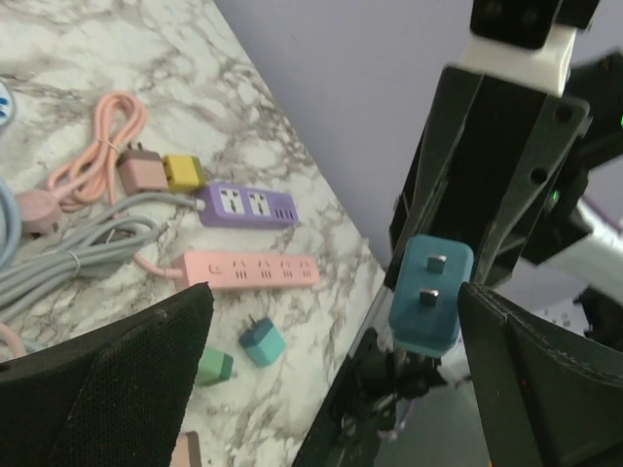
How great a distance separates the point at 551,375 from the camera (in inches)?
3.03

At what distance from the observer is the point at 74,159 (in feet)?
1.434

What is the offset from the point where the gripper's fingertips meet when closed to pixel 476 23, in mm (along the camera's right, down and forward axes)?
(80, -133, 70)

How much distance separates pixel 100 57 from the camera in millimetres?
525

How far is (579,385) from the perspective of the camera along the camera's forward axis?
0.067 metres

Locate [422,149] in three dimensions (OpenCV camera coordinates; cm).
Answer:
(5.8, -4.3, 21.3)

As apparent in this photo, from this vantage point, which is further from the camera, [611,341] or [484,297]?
[611,341]

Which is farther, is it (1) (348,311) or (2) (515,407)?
(1) (348,311)

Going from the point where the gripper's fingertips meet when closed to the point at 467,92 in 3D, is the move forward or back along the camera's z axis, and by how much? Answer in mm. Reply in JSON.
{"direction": "forward", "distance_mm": 63}

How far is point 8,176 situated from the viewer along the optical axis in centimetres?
39.6

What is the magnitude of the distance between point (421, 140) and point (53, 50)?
0.448 metres

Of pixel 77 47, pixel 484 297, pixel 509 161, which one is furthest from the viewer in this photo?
pixel 77 47

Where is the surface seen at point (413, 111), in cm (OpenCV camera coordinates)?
(18.6, -22.1, 75.2)

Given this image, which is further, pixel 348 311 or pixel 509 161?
pixel 348 311

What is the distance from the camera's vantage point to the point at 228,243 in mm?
563

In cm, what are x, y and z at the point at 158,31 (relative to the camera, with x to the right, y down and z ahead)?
(-21.5, -28.6, 62.2)

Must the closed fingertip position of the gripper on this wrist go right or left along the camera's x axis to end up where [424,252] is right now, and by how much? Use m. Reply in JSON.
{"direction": "right", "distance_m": 0.035}

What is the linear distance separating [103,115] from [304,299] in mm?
347

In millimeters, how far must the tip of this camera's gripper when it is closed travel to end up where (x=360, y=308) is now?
610

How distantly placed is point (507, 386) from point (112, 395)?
0.294 feet

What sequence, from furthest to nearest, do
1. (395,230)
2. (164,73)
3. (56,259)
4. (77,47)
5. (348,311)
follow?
(348,311) > (164,73) > (77,47) > (56,259) > (395,230)

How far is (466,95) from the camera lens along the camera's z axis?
21.2cm

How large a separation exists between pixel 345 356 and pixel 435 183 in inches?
19.78

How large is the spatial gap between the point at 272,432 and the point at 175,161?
0.337m

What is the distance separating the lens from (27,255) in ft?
1.242

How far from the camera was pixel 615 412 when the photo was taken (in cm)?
5.8

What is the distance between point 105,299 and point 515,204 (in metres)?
0.373
